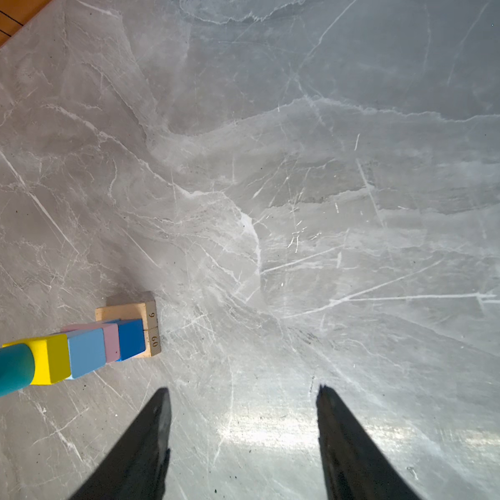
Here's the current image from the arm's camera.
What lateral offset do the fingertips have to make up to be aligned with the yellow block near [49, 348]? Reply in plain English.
Roughly 13.7 cm left.
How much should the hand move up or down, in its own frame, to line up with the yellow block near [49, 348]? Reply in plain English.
You'd move 6.5 cm down.
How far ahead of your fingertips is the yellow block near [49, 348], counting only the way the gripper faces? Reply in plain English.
Estimated 8.7 cm.
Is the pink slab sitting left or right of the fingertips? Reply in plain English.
Hmm, left.
